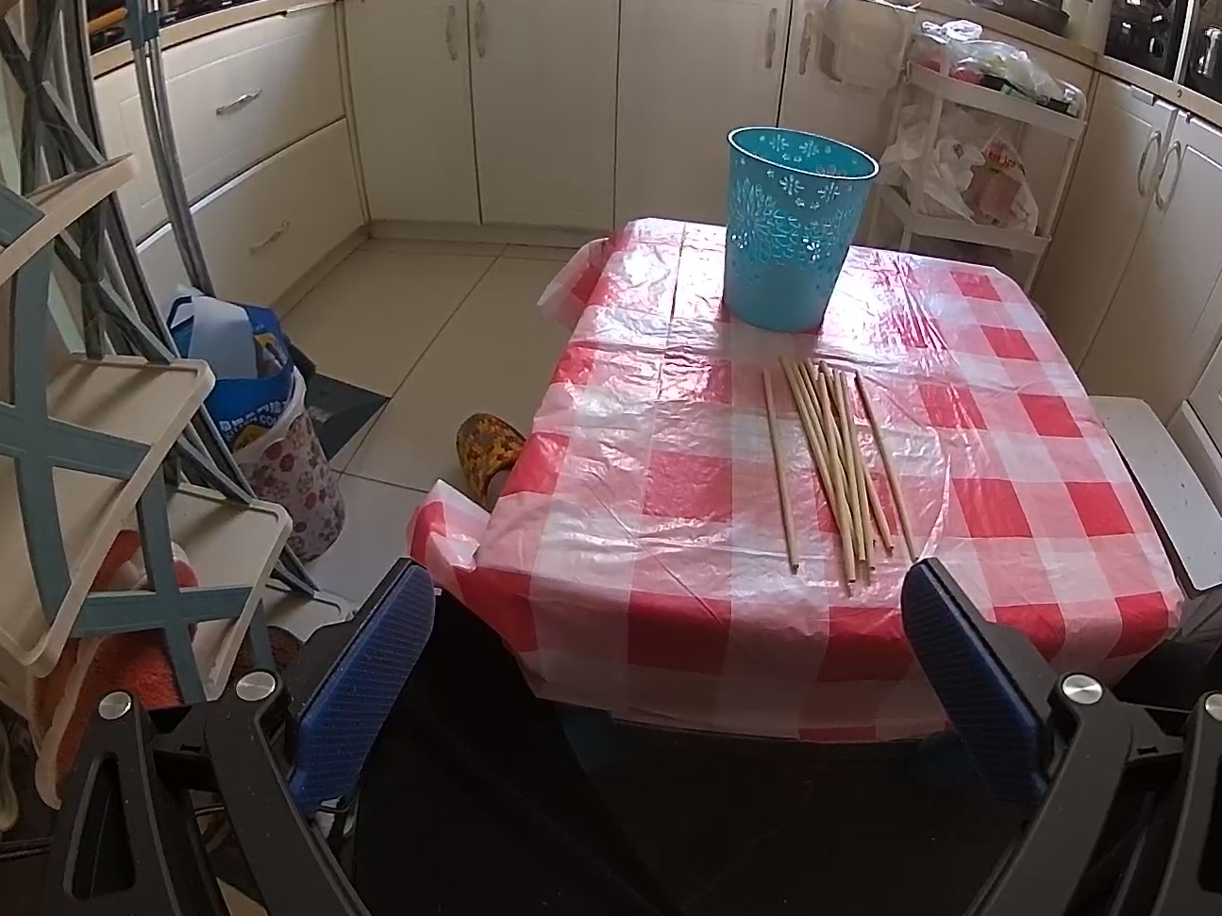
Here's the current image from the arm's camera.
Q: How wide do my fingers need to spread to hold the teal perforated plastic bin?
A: roughly 11 cm
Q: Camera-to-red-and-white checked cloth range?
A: roughly 32 cm
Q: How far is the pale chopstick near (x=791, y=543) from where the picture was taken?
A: roughly 34 cm
